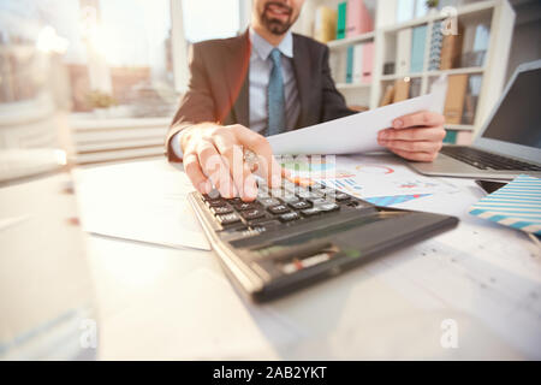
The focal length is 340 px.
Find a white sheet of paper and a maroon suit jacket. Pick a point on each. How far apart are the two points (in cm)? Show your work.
White sheet of paper: pixel (356, 128), depth: about 52.4 cm
Maroon suit jacket: pixel (233, 84), depth: about 92.4 cm
Gap across the image: about 30.3 cm
Depth gap = 92.4 - 52.4 = 40.0 cm
Distance = sqrt(gap across the image^2 + depth gap^2) = sqrt(30.3^2 + 40.0^2) = 50.2 cm
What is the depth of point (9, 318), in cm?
20.5
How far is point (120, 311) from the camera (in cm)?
21.3
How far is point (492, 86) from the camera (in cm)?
116.3
